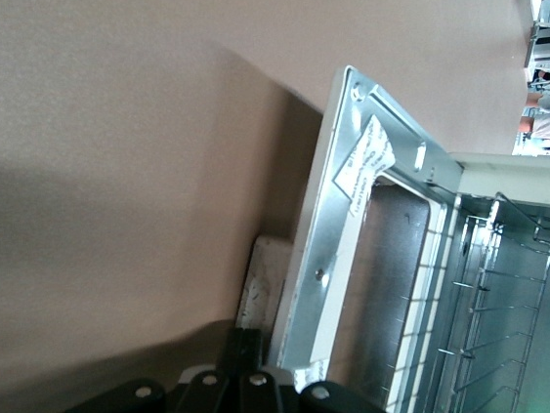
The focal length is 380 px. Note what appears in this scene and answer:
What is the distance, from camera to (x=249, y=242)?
6.88 inches

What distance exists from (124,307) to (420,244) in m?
0.193

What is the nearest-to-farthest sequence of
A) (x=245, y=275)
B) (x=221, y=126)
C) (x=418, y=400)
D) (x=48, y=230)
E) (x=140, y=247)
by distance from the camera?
(x=48, y=230) → (x=140, y=247) → (x=221, y=126) → (x=245, y=275) → (x=418, y=400)

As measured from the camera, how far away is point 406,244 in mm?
297

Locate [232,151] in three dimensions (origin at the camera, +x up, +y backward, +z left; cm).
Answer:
(2.3, -15.9, 1.8)

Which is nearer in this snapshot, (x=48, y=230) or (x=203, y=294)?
(x=48, y=230)

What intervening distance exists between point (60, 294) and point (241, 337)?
63mm

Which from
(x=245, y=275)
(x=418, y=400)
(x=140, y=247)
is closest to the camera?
(x=140, y=247)

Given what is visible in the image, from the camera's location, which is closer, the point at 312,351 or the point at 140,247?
the point at 140,247

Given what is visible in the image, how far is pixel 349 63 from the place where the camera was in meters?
0.216

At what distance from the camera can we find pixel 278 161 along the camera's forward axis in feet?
0.599

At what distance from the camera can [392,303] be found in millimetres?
292

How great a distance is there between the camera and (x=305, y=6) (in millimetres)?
181

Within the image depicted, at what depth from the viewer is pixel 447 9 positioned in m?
0.317

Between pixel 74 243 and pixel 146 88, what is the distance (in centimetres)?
5.6

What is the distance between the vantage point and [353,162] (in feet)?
0.523

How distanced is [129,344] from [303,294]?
6.7 centimetres

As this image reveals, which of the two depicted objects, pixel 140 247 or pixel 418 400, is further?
pixel 418 400

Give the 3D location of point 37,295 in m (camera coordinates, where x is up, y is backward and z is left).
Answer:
(-0.026, -0.109, 0.070)

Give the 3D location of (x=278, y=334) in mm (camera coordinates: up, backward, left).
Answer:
(-50, -147, -2)

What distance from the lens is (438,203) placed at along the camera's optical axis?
25.0 centimetres

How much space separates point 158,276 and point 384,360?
216 millimetres

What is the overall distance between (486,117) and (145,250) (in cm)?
45.6
